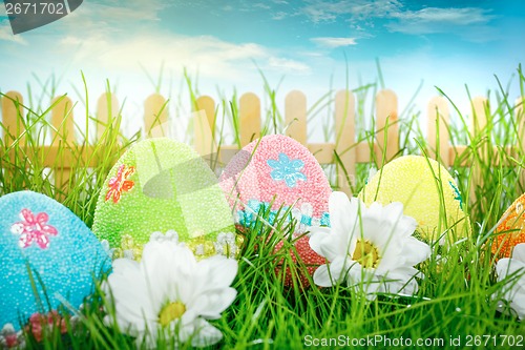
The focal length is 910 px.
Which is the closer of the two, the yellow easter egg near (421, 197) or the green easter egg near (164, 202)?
That's the green easter egg.
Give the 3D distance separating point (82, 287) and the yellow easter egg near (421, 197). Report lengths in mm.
Roughly 158 mm.
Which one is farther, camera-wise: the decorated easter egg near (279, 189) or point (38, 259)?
My answer is the decorated easter egg near (279, 189).
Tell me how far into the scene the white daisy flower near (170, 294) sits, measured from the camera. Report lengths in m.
About 0.291 m.
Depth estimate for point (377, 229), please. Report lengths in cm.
Somewhere near 32.8 cm.
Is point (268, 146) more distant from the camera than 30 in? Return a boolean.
False
